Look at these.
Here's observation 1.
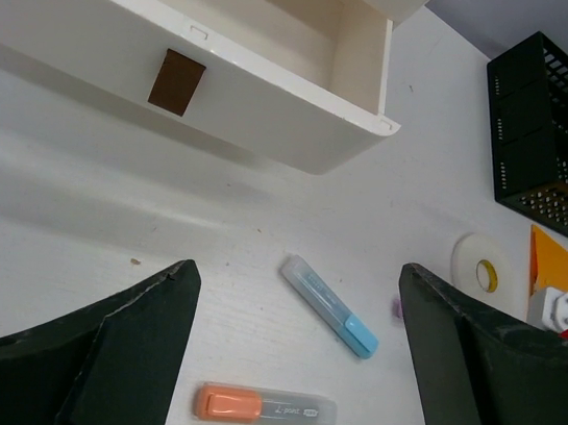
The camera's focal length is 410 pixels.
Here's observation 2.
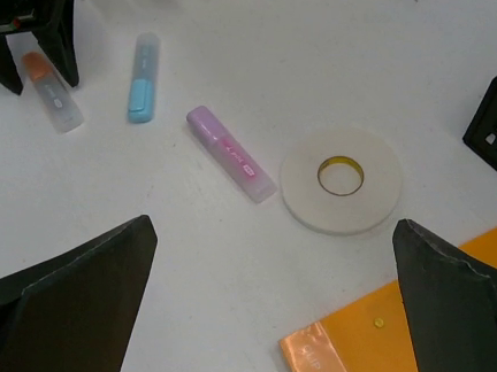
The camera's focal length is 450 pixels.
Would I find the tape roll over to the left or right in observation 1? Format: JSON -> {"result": "right"}
